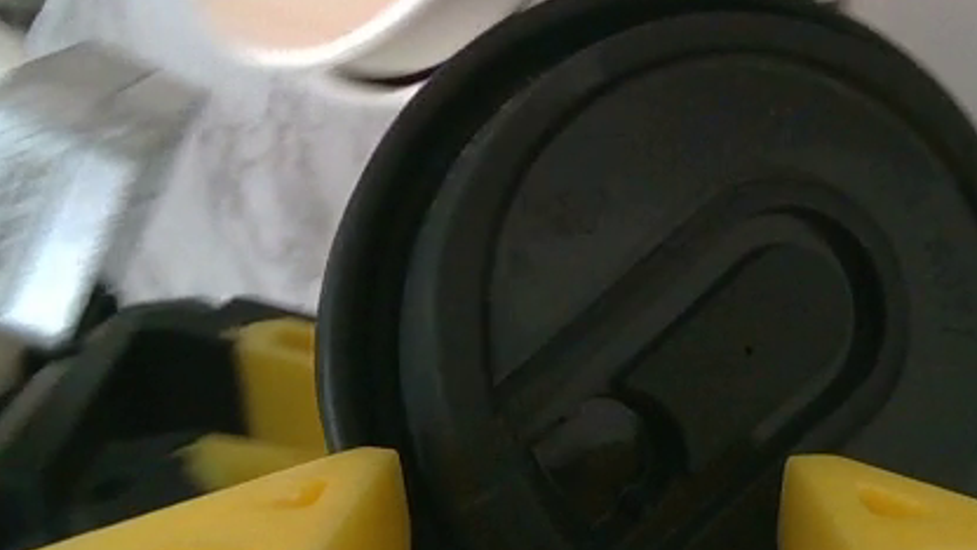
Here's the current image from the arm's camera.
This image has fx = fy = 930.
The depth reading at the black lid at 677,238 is 10.2cm.
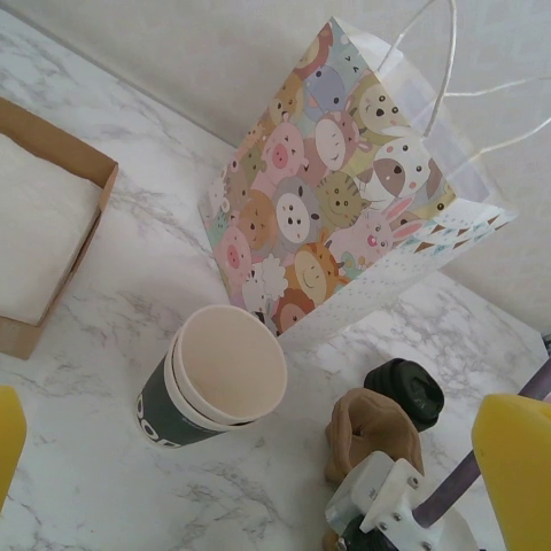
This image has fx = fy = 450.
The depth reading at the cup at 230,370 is 35.2cm.
